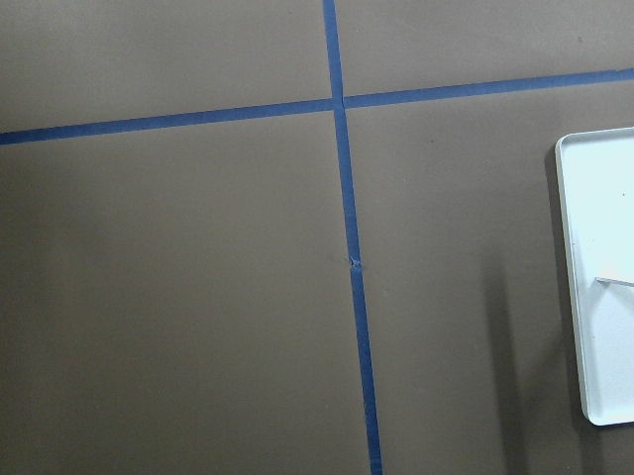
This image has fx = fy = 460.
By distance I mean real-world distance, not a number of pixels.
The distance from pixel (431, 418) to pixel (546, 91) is 28.8 centimeters.
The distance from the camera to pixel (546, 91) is 38.1 centimeters.
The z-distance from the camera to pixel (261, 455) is 38.2 centimeters.
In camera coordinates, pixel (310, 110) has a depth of 38.1 centimeters.
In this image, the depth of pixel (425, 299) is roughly 38.2 centimeters.
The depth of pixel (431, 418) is 38.3 centimeters.
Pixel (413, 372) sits 38.3 centimeters from the camera.
